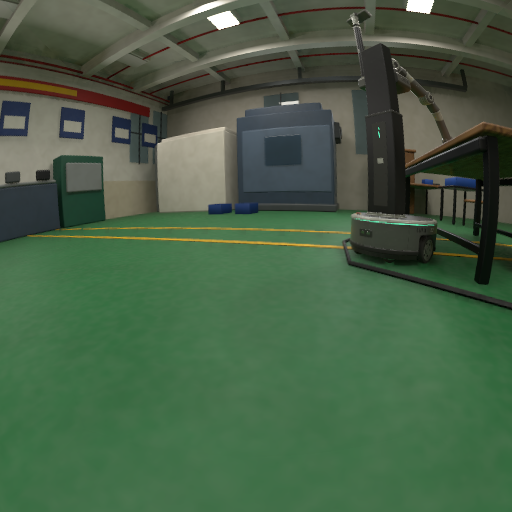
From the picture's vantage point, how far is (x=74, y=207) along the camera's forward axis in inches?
191.24

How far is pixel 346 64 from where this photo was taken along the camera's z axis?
226.88 inches

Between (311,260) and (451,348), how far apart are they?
3.288 feet

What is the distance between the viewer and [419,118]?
17.961ft

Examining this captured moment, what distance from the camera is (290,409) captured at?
1.363 feet

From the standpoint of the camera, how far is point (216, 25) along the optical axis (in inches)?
152.46

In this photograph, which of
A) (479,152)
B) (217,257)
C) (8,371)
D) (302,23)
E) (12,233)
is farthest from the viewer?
(302,23)

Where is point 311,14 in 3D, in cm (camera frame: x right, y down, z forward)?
(118.0, -513.6, 361.1)

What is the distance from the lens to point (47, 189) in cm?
410.0

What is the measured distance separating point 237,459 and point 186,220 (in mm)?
4268

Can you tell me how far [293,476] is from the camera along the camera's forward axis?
0.272 m

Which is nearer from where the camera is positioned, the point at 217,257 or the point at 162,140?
the point at 217,257

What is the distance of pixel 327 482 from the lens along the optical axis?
0.254m

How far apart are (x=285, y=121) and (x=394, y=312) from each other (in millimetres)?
5801

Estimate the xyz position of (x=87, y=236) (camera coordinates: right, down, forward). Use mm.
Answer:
(-2234, -259, 2874)

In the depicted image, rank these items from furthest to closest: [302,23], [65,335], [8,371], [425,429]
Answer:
[302,23] → [65,335] → [8,371] → [425,429]

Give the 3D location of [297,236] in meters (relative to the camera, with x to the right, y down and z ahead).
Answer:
(0.382, -0.179, 2.325)

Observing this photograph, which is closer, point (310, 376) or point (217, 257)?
point (310, 376)

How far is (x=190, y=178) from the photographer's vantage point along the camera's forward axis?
6.594 m

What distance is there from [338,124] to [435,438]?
6.646 m

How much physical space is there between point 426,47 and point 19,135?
30.764 feet

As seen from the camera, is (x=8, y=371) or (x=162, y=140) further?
(x=162, y=140)

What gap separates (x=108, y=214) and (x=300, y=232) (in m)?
6.186
